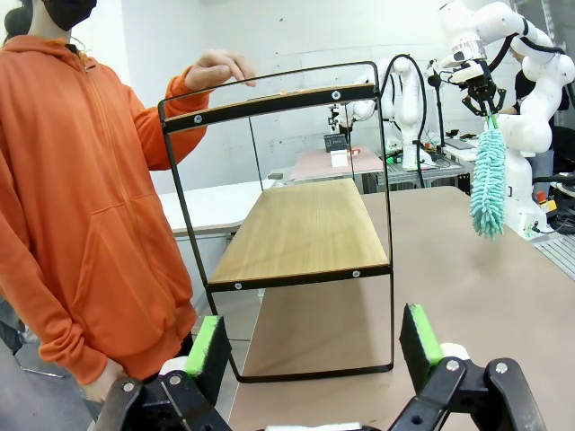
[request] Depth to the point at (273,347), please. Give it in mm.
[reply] Depth: 461mm.
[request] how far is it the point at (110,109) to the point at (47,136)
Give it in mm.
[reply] 178mm or so.
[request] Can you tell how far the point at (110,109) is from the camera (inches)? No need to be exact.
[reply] I'd say 21in.
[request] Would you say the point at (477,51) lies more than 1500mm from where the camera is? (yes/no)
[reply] No
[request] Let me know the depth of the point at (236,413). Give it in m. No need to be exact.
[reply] It's about 0.35m away.
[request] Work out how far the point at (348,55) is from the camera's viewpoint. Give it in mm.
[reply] Roughly 3155mm.
